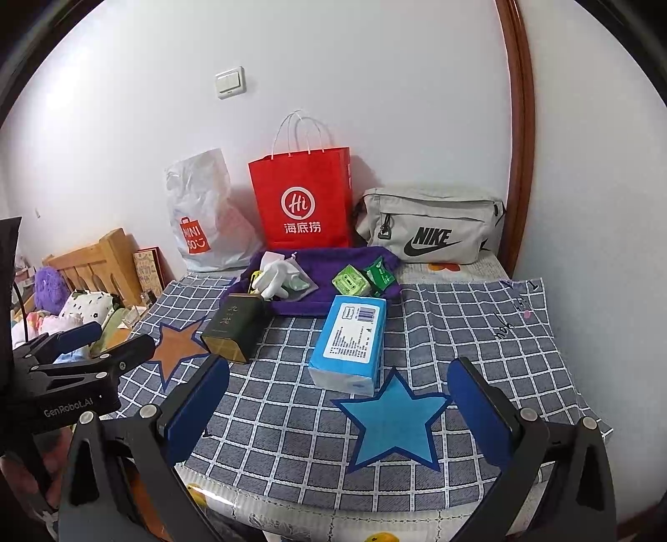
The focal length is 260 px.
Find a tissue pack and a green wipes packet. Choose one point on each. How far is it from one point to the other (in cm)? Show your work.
Tissue pack: at (344, 362), depth: about 33.3 cm
Green wipes packet: at (378, 275), depth: about 54.2 cm
Offset across the image: about 14.4 cm
Depth offset = 54.2 - 33.3 = 20.9 cm
Total distance = sqrt(offset across the image^2 + depth offset^2) = sqrt(14.4^2 + 20.9^2) = 25.4 cm
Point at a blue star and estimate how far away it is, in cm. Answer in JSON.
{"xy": [394, 420], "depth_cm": 30.5}
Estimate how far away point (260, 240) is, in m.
0.690
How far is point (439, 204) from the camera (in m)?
0.562
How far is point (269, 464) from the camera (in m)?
0.264
